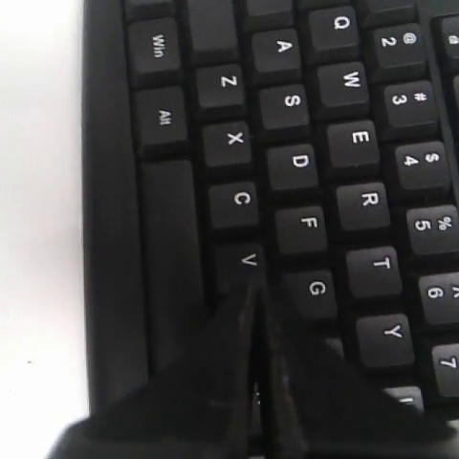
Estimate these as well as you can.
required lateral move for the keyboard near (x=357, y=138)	right
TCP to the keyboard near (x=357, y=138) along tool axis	4cm
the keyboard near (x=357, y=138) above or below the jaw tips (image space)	above
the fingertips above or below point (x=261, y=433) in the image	above
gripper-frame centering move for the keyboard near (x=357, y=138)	right: 3cm; up: 4cm
